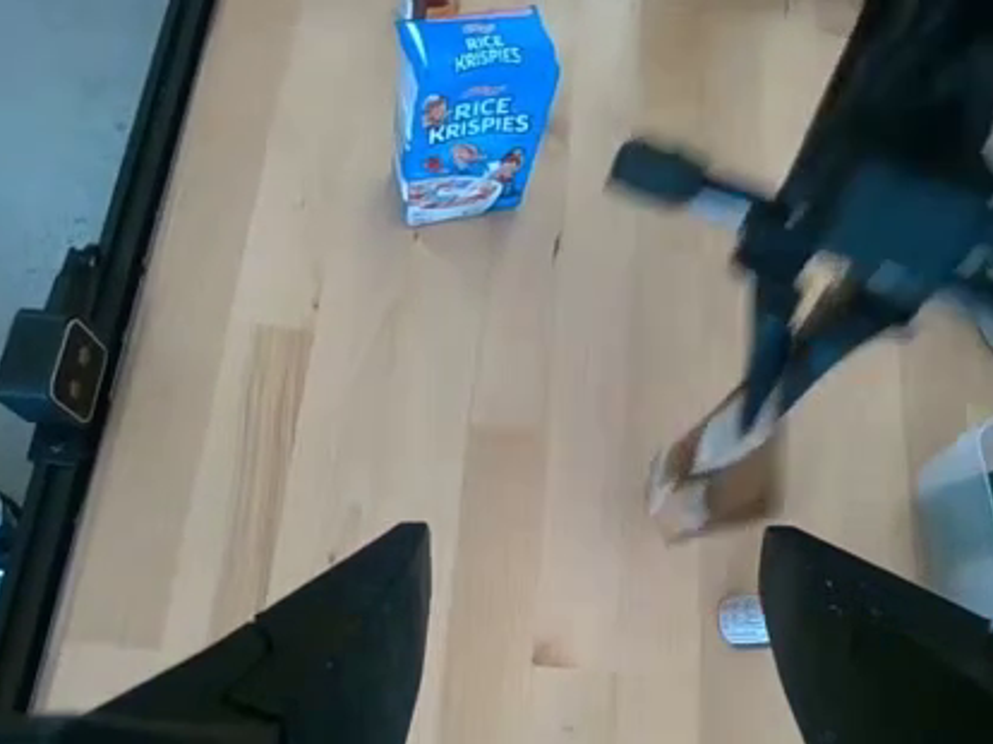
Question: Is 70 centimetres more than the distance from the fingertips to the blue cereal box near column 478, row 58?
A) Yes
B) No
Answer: A

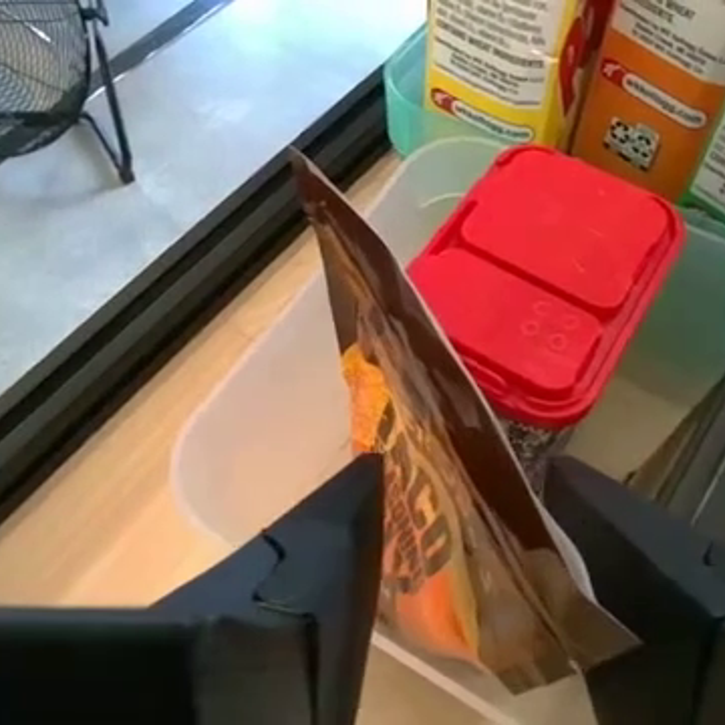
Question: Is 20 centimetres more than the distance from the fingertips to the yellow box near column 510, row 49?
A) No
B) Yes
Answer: B

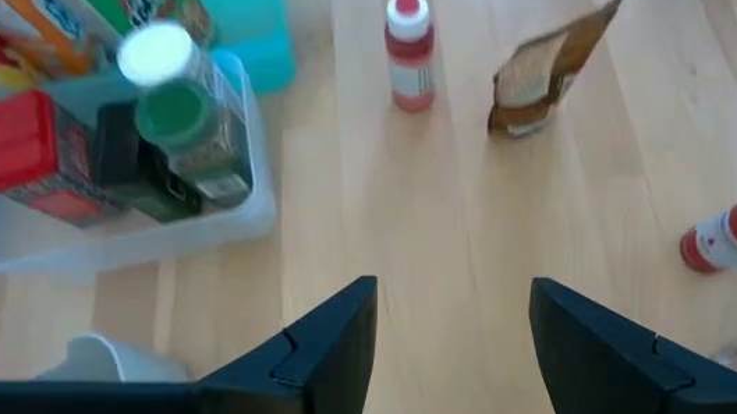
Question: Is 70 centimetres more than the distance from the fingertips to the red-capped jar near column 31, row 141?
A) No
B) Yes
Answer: B

